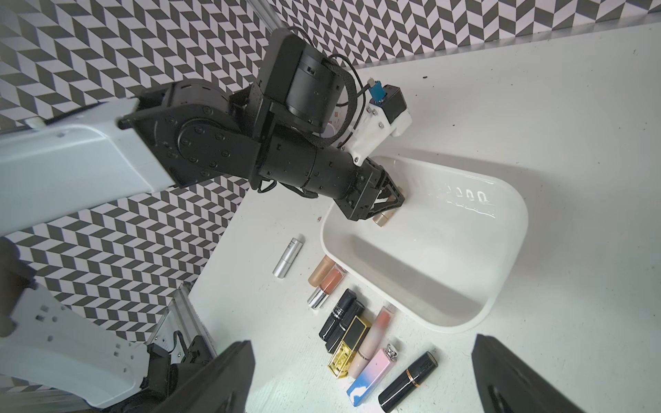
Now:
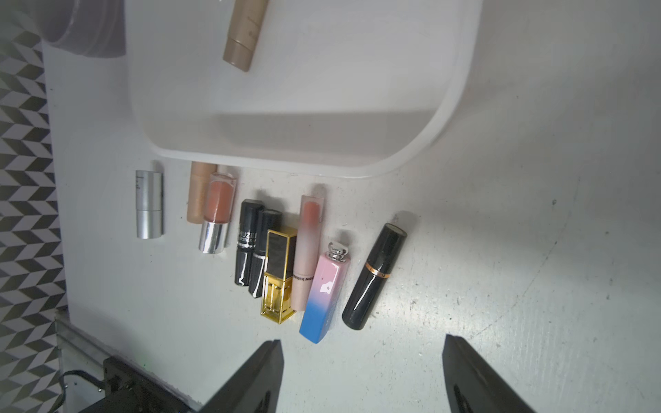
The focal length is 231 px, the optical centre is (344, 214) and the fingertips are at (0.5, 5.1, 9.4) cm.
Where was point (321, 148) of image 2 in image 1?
[403, 285]
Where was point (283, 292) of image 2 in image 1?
[347, 358]
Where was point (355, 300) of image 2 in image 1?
[391, 392]
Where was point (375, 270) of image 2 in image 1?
[411, 377]
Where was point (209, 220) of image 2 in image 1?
[321, 288]
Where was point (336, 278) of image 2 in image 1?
[384, 369]
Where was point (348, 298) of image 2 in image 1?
[386, 387]
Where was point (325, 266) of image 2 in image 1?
[381, 357]
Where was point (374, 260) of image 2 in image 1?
[412, 371]
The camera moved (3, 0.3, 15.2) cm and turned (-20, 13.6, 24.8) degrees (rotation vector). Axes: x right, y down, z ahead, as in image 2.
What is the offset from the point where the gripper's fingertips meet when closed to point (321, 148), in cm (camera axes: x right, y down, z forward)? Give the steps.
Match in image 1: (403, 285)
Lens distortion: small, but non-square pixels can throw off triangulation
Depth by eye: about 19.0 cm
Right of the camera: about -1.9 cm
Down from the camera: about -5.1 cm
Offset = (right, down, depth) - fingertips = (-1.9, -5.1, 19.0) - (0.5, 5.1, 9.4) = (-2.4, -10.2, 9.6) cm
Would the fingertips close on that exact spot? no
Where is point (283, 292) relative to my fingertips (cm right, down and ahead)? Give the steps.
Match in image 1: (347, 358)
Lens distortion: small, but non-square pixels can throw off triangulation
Depth by eye: about 19.5 cm
Right of the camera: about -5.2 cm
Down from the camera: about 6.1 cm
Offset = (right, down, depth) - fingertips = (-5.2, 6.1, 19.5) - (0.5, 5.1, 9.4) = (-5.7, 1.0, 10.1) cm
Would the fingertips close on that exact spot? no
